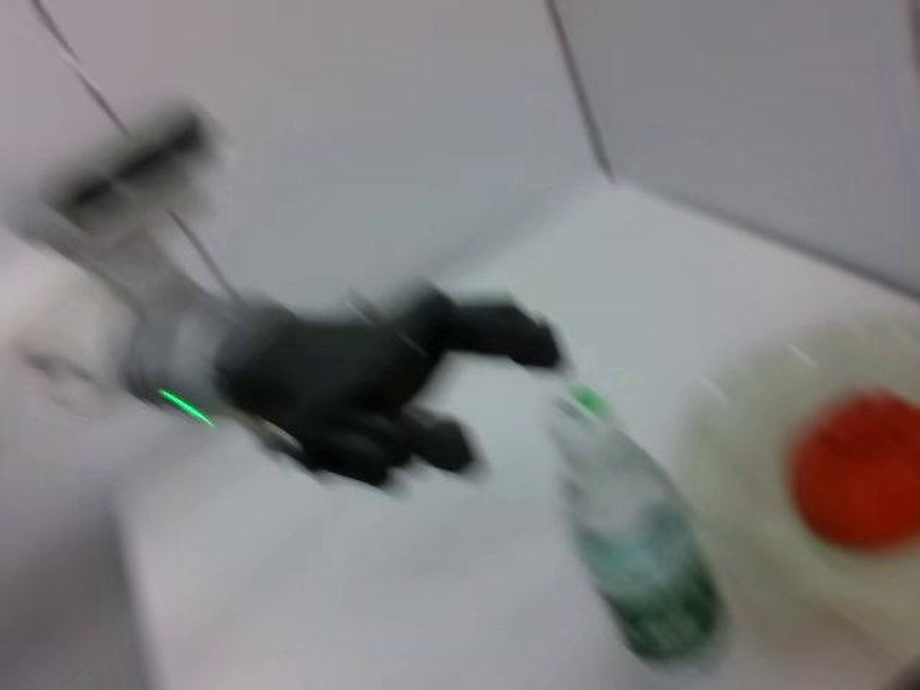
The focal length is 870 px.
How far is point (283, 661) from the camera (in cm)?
61.5
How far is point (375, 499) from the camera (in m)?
0.709
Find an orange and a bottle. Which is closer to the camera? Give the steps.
Orange: at (861, 466), depth ~ 47.1 cm
Bottle: at (640, 568), depth ~ 41.6 cm
Comparison: 41.6 < 47.1
Closer to the camera: bottle
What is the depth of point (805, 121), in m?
0.634
